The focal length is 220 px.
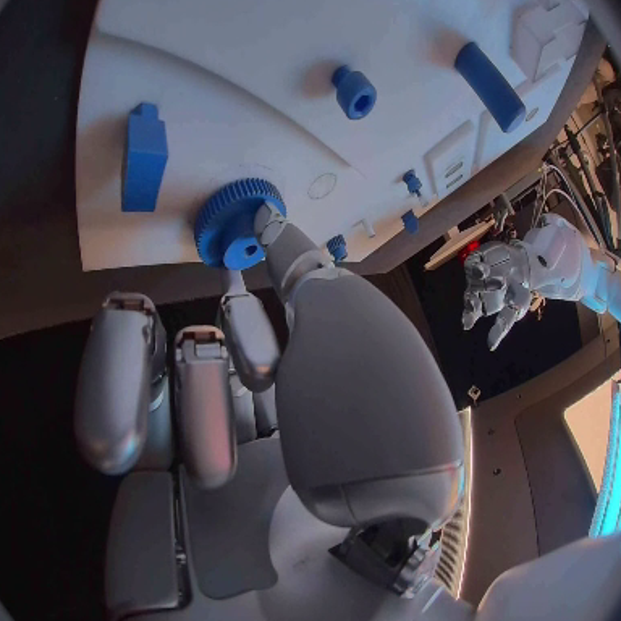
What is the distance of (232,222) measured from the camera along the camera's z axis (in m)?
0.116

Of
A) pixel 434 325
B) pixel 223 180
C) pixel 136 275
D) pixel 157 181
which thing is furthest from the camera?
pixel 434 325

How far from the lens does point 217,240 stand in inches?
4.70

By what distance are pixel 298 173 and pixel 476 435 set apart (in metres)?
2.828

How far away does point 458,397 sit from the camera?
86.91 inches

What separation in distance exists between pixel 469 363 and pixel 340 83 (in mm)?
2937

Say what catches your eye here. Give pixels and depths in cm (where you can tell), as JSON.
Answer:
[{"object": "board", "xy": [232, 18]}, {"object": "gear", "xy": [238, 222], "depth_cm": 11.6}]

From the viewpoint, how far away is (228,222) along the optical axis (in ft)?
0.378

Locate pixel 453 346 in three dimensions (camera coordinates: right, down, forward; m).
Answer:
(1.722, 0.346, 2.307)

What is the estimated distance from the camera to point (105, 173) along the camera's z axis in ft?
0.187

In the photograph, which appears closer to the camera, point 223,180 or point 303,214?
point 223,180

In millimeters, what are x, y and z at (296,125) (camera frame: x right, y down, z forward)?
(-5, -73, 92)

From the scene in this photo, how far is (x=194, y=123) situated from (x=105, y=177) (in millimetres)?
43

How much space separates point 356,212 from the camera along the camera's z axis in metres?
0.215

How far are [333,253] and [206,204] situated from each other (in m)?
0.168

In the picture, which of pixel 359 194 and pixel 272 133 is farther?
pixel 359 194

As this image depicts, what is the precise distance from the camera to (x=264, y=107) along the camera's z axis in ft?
0.249

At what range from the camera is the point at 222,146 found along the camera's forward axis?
83 millimetres
